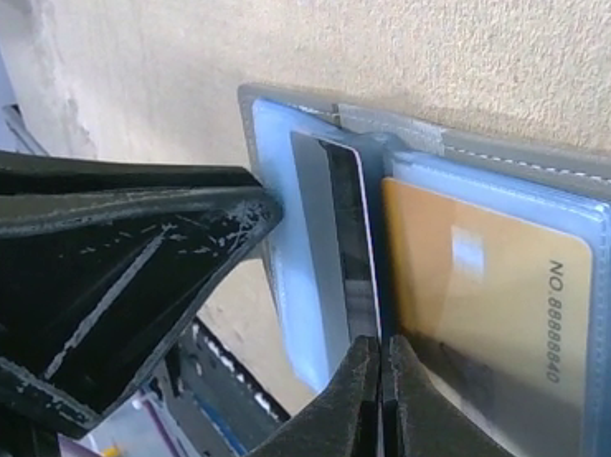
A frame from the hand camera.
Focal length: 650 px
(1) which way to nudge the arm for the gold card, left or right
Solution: Right
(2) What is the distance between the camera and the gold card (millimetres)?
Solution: Around 123 mm
